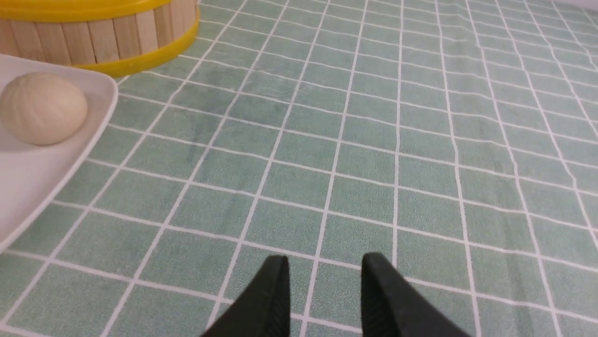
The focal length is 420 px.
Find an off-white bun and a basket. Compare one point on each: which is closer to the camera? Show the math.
Off-white bun: pixel (42, 99), depth ≈ 27.2 cm
Basket: pixel (115, 38), depth ≈ 35.0 cm
Comparison: 27.2 < 35.0
Answer: off-white bun
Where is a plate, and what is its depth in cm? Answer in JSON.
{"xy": [38, 167], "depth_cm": 27.8}
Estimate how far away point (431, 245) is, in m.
0.282
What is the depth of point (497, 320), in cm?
24.7
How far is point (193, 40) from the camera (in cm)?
43.6
